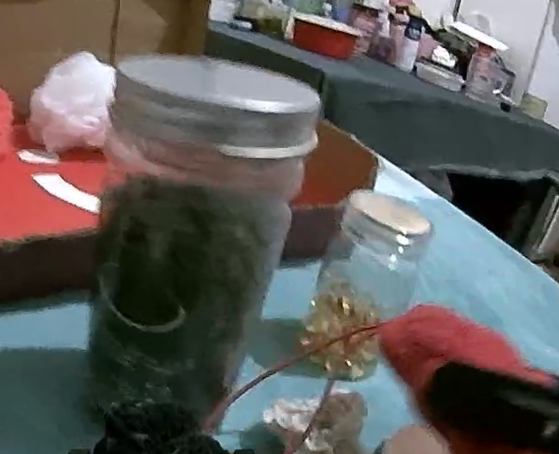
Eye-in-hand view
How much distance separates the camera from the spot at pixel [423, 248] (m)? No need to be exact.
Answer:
about 0.22 m
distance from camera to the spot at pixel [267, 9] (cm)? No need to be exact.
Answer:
about 127 cm
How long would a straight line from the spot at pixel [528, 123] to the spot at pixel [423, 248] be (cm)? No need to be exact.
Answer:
about 139 cm
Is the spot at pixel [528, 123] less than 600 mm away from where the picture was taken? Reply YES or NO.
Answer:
NO
